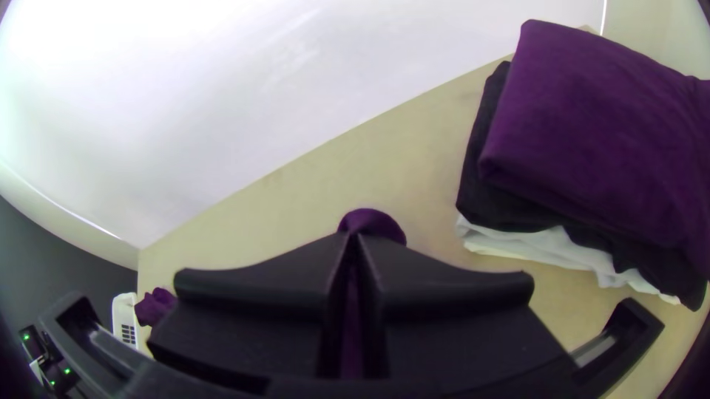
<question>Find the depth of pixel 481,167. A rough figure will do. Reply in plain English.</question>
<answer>About 15 centimetres from the camera.</answer>
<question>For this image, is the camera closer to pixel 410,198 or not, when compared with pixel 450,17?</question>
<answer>yep</answer>
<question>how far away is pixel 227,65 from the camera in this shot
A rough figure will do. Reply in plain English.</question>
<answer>It's 35 centimetres away.</answer>
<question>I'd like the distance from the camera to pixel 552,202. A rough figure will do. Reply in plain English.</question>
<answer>Depth: 12 centimetres.</answer>
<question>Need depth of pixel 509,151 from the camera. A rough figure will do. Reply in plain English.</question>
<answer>About 13 centimetres.</answer>
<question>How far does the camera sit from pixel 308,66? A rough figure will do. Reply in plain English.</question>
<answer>Approximately 39 centimetres.</answer>
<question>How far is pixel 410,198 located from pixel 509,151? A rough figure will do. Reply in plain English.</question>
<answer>Around 15 centimetres, point to point.</answer>
